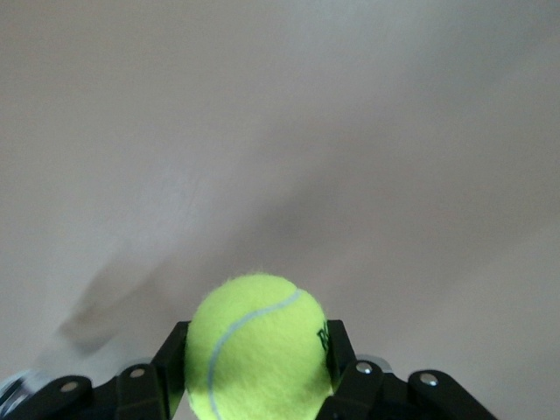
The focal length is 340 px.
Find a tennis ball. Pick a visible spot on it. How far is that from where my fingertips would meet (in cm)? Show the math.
Where the fingertips would meet: at (259, 334), depth ≈ 16.4 cm
Tennis ball: at (255, 350), depth ≈ 12.2 cm
Forward = object depth - fingertip depth = 12.2 - 16.4 = -4.2 cm
Right of the fingertips ≈ 0.1 cm
Down from the fingertips ≈ -1.0 cm
Distance = sqrt(forward^2 + right^2 + down^2) = sqrt((-4.2)^2 + 0.1^2 + (-1.0)^2) = 4.3 cm
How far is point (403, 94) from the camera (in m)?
0.35
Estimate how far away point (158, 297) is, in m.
0.50
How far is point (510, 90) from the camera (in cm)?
33.9
